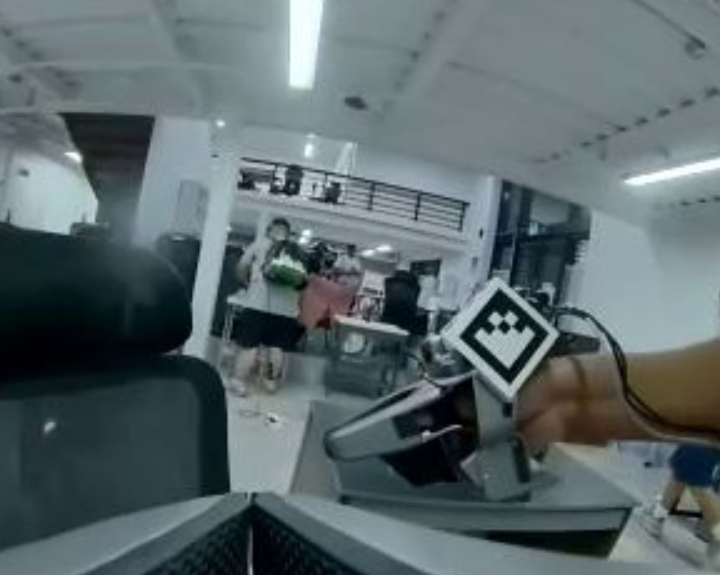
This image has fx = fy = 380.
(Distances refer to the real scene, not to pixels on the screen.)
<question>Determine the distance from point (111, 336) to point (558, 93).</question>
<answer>11.9 ft</answer>
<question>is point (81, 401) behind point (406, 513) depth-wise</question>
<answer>no</answer>
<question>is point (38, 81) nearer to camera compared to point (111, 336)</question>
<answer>no</answer>
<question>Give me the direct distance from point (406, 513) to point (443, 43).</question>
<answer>8.9 ft</answer>
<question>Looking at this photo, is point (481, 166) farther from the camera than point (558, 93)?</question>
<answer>yes</answer>
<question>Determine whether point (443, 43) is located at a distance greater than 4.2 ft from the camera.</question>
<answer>yes</answer>
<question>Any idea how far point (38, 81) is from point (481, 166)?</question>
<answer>16.0 ft</answer>
